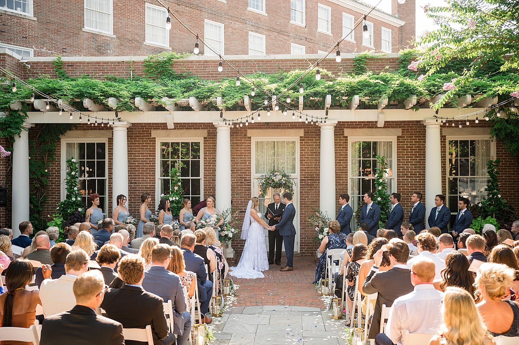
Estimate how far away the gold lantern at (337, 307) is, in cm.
676.6
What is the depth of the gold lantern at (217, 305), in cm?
700.4
